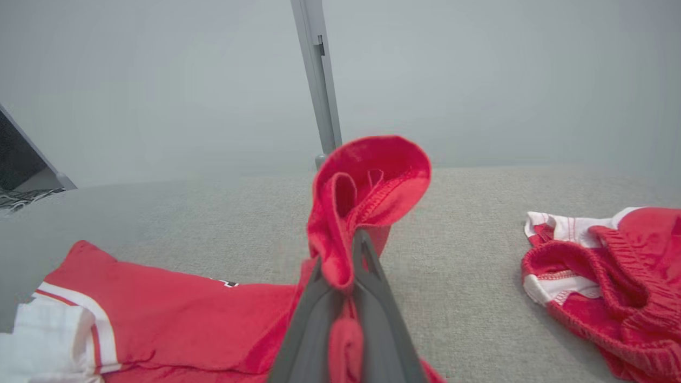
1. The surface at (181, 293) from the surface at (424, 54), distance?
56.0 cm
2. Is it the surface at (181, 293) or the surface at (424, 54) that's farther from the camera?
The surface at (424, 54)
3. Depth estimate for the surface at (592, 150), please.
57.4 cm
4. Quick one: the surface at (258, 354) or the surface at (568, 204), which is farther out from the camera?
The surface at (568, 204)
5. depth from camera for the surface at (240, 129)
72.2 cm
6. Distance of the surface at (568, 204) relative to the surface at (592, 150)?
44.7 cm
7. Tell me how far it is between the surface at (240, 129) and the surface at (629, 134).
89.2 cm
8. How far is the surface at (629, 134) from where the picture was taken?
53.9 cm
